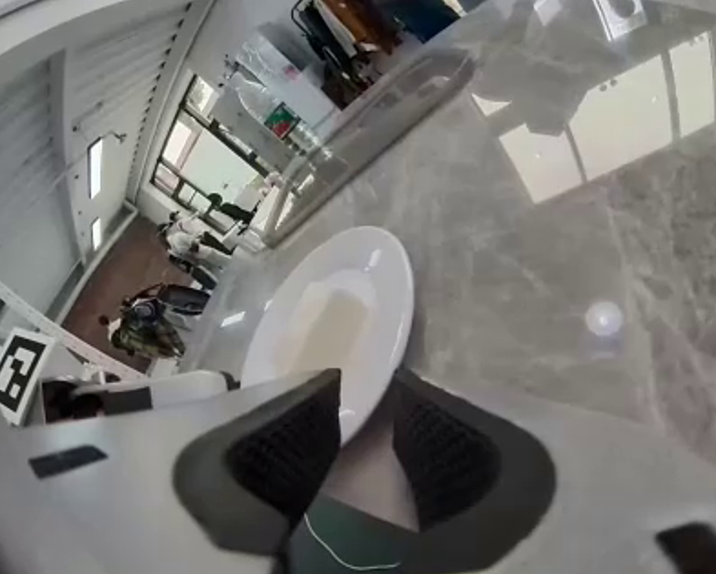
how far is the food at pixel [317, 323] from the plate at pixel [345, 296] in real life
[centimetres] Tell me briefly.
approx 2.4 cm
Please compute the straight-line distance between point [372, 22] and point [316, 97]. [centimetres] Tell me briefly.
Roughly 93.2 cm.
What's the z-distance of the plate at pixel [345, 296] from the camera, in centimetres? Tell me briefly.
Maybe 15.4 cm.
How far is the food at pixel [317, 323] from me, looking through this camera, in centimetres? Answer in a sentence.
It's roughly 16.1 cm from the lens.
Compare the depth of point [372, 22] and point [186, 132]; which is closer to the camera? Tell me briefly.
point [372, 22]
